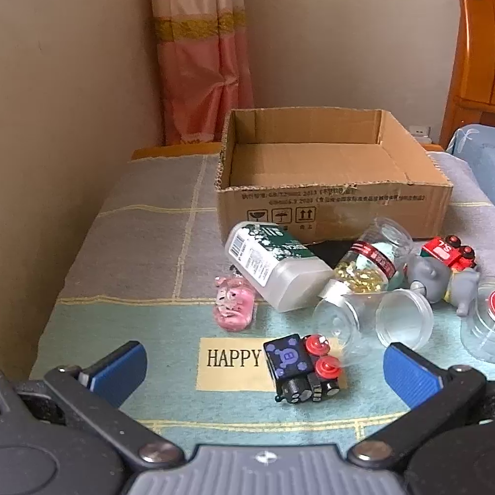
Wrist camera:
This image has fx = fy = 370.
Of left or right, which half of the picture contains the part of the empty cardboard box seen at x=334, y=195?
right
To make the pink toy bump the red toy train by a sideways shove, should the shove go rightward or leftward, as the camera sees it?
rightward
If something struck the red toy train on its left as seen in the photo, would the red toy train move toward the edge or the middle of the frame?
the edge
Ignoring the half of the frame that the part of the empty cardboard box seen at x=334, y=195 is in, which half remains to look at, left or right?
left
